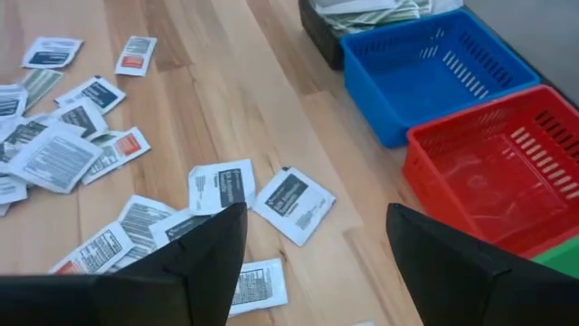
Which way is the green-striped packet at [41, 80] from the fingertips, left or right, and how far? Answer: The lateral offset of the green-striped packet at [41, 80] from the gripper fingertips is 27.4 cm to the left.
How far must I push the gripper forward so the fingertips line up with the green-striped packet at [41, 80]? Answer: Projected onto the approach axis, the distance from the fingertips to the green-striped packet at [41, 80] comes to 22.2 cm.
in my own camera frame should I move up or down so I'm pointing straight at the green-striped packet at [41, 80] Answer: From the wrist cam's viewpoint, getting the tool on the green-striped packet at [41, 80] means going up.
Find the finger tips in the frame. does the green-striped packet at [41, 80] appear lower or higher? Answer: The green-striped packet at [41, 80] is higher in the frame.
